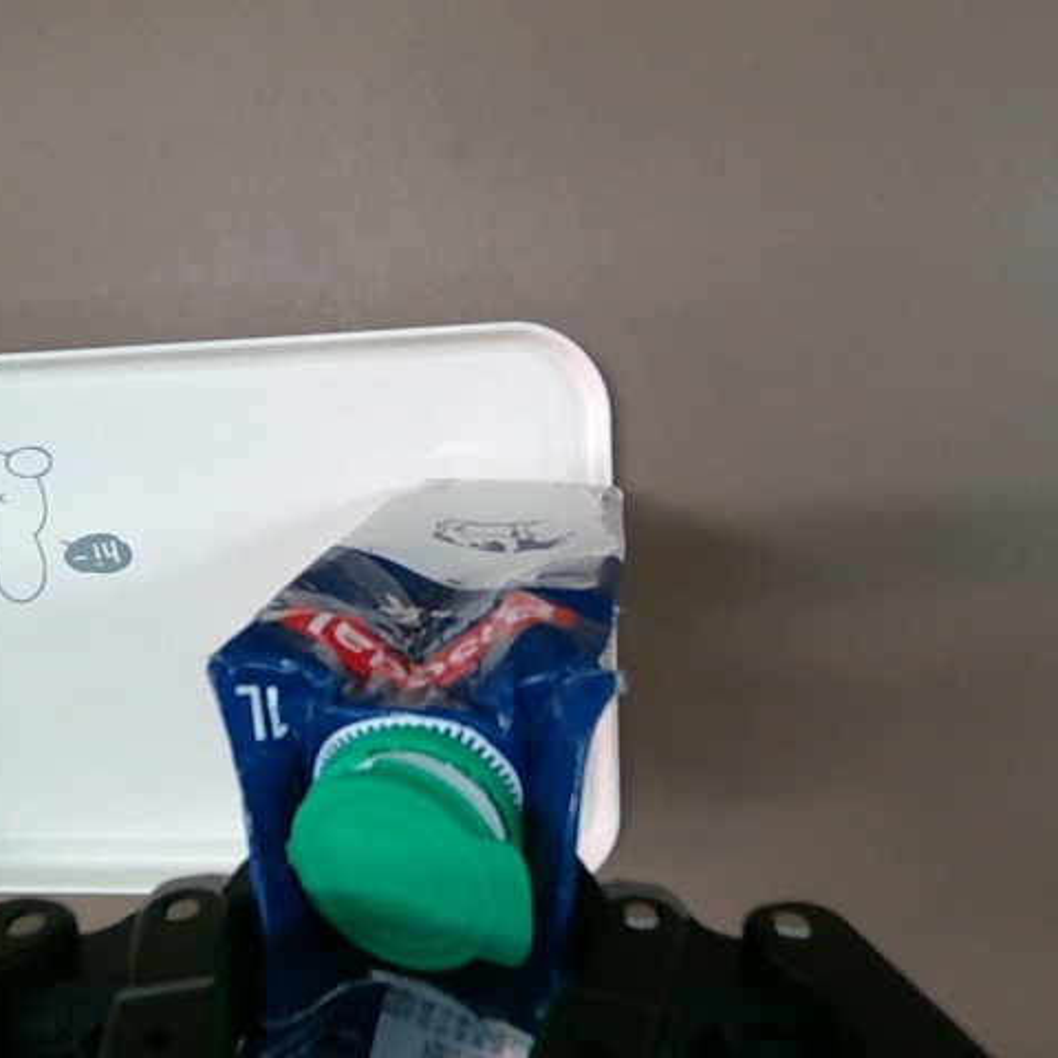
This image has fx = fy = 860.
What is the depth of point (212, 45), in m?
0.307
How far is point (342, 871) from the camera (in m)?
0.105
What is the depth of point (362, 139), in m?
0.307
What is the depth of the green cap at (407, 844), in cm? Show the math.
Physical span: about 3.2 cm
Opposite edges: (399, 716), (415, 967)
Apparent span = sqrt((415 - 399)^2 + (967 - 716)^2) = 252 px
Depth = focal length * physical span / apparent span = 860 * 3.2 / 252 = 10.9 cm
